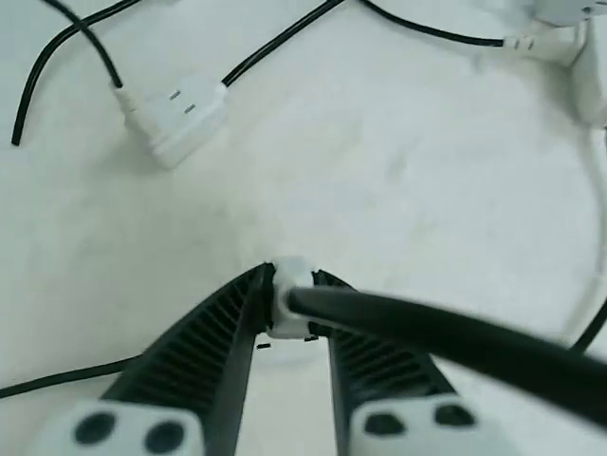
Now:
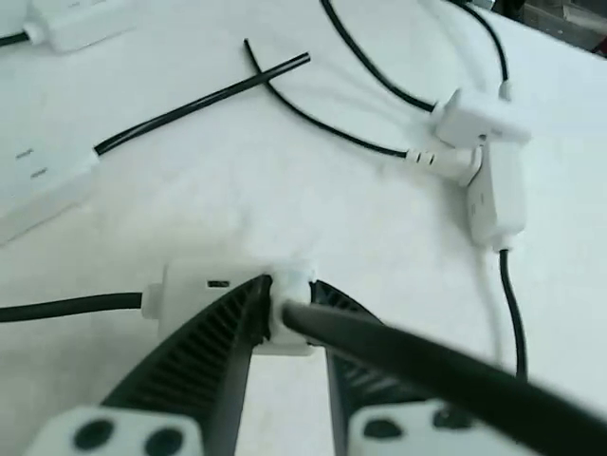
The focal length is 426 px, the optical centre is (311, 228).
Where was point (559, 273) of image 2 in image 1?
out of view
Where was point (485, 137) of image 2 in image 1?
[589, 10]
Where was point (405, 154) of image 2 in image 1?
[502, 42]
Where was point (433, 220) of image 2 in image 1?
[536, 105]
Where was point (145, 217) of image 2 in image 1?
[271, 135]
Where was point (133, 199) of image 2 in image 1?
[259, 121]
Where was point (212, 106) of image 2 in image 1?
[311, 26]
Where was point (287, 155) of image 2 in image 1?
[385, 61]
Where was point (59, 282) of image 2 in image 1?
[217, 194]
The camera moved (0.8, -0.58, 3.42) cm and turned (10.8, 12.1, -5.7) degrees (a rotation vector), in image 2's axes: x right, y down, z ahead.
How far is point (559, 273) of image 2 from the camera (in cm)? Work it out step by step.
Same point in image 1: out of view, so can't triangulate
Estimated depth ~ 24.1 cm
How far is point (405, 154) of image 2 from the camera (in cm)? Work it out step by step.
Same point in image 1: (502, 42)
Lens distortion: small
With the camera's turn undone = (502, 42) rotated by (-10.8, -12.1, 5.7) degrees = (406, 153)
Parallax in x = 406 - 405 = 1 px, too small to triangulate
Estimated depth ~ 24.9 cm
